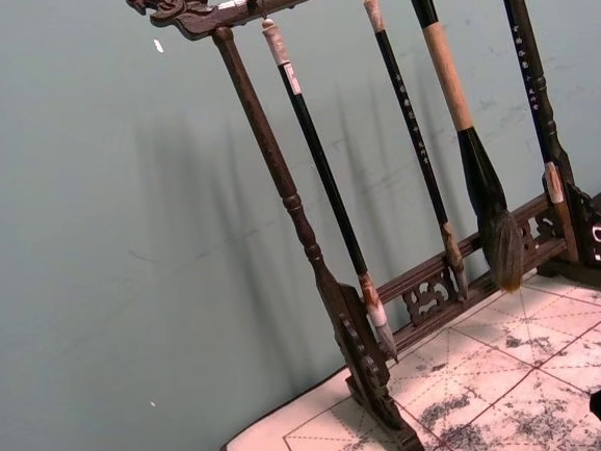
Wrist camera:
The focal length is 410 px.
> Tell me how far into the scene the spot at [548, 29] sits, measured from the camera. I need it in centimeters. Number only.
42.2
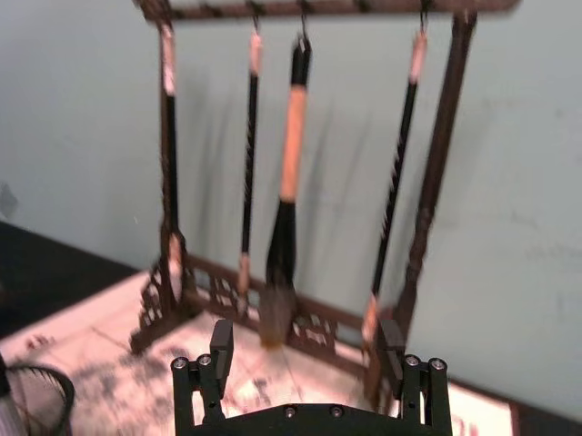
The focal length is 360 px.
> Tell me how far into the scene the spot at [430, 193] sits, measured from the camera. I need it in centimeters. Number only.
24.5
